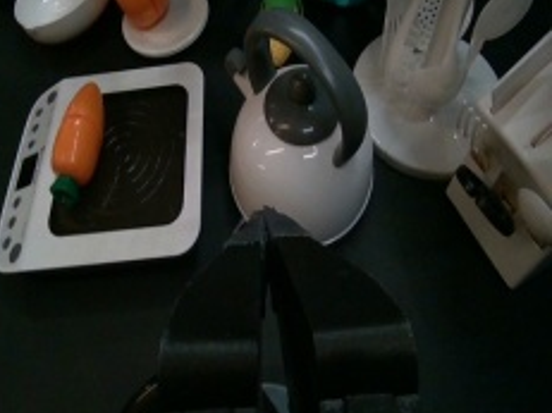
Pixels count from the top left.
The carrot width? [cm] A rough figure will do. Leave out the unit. 3
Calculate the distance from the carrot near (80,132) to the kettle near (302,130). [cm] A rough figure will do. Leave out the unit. 18
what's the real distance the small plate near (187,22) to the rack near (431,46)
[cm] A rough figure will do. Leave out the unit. 25
